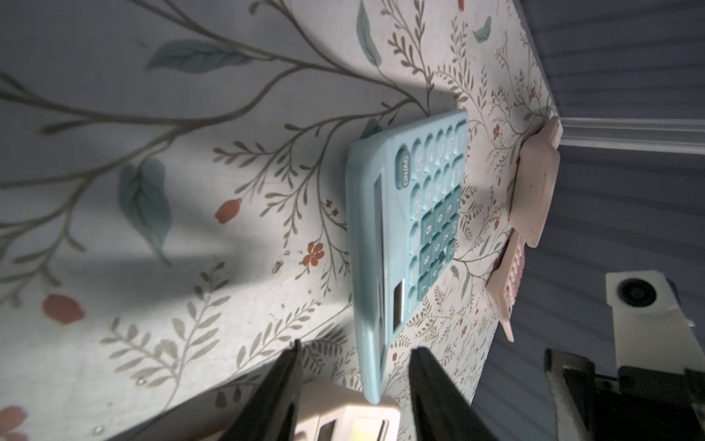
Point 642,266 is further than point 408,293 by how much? 28.3 cm.
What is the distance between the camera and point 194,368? 10.0 cm.
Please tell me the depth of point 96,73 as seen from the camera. 6.2 cm.
